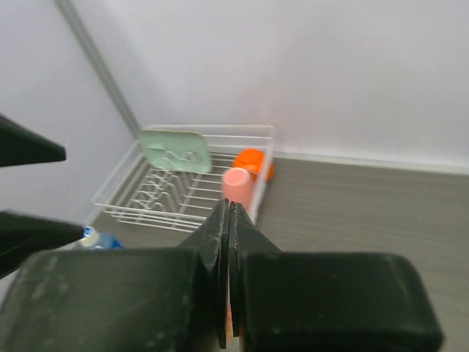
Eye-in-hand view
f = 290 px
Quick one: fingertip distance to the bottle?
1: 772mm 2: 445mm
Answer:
2
